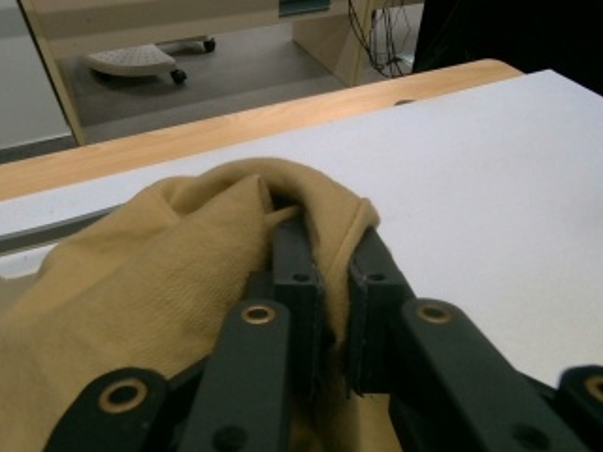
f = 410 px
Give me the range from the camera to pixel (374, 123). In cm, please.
52.2cm

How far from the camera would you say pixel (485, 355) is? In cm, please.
6.2cm

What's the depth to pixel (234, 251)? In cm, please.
10.6cm

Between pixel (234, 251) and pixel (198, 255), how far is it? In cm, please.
1.0cm

